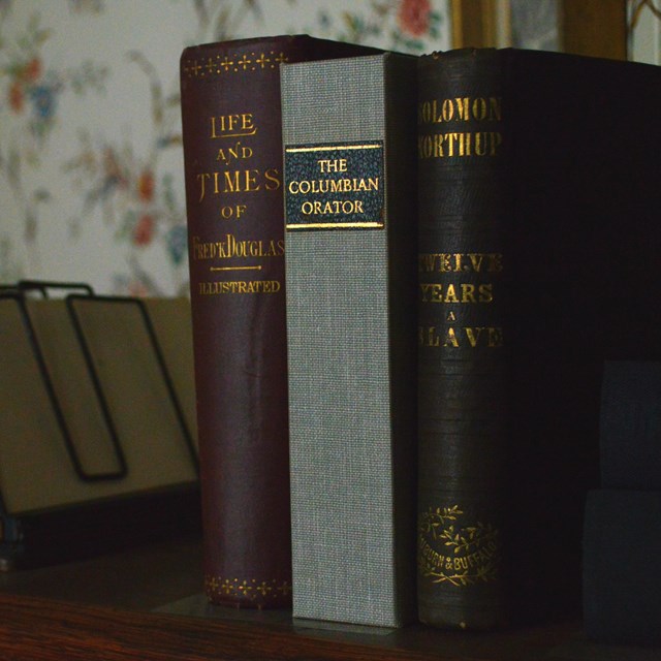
For my lab report, what is the width of the maroon book at (243, 308), in centimeters? Leave out the unit.
3.4
How far does the gray cloth book at (351, 334) extend at its longest, in centimeters? Leave out the unit.
19.8
Confirm or deny: the book spine at (464, 340) is wider than 5.9cm. Reply YES or NO.
NO
